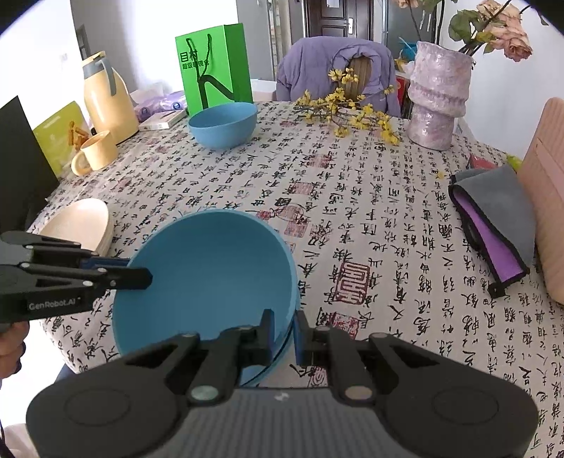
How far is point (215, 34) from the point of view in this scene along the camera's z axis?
0.460 meters

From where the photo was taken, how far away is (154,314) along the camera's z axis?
0.191 meters

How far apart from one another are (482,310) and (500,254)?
82 millimetres

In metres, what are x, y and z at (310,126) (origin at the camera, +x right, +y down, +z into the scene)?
(0.063, -0.298, 0.557)

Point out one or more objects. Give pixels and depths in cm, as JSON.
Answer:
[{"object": "pink vase", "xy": [439, 94], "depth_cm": 37.8}, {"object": "green bag", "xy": [215, 72], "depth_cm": 54.8}, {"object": "desk", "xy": [371, 218], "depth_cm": 35.0}]

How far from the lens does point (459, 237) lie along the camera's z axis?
1.024ft

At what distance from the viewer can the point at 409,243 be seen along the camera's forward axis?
1.045 feet

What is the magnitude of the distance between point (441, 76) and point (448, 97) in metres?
0.045

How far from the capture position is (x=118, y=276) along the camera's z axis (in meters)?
0.171

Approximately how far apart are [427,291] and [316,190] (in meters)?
0.223

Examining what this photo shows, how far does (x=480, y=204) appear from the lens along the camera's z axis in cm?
29.1

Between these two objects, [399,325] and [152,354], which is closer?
[152,354]

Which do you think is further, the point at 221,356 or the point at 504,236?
the point at 504,236

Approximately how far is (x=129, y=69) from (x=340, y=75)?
398.4 centimetres

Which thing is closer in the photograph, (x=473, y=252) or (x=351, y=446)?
(x=351, y=446)

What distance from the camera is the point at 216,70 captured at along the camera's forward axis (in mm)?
542

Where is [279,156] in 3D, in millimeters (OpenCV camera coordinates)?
(-7, -187, 473)

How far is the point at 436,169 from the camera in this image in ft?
1.407
